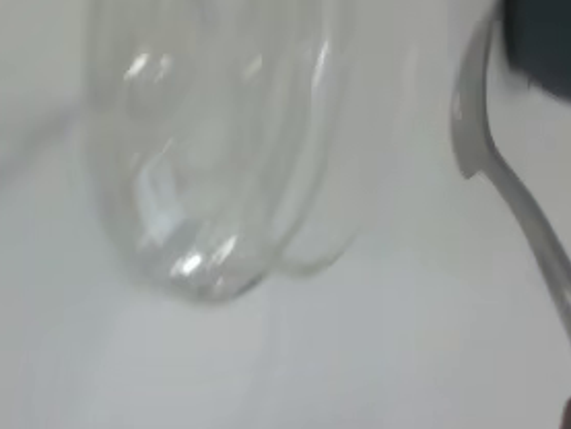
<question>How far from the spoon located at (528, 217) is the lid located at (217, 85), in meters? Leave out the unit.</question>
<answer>0.275</answer>
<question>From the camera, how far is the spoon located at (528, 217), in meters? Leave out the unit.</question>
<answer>0.507</answer>
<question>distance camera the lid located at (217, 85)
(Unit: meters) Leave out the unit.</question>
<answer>0.257</answer>
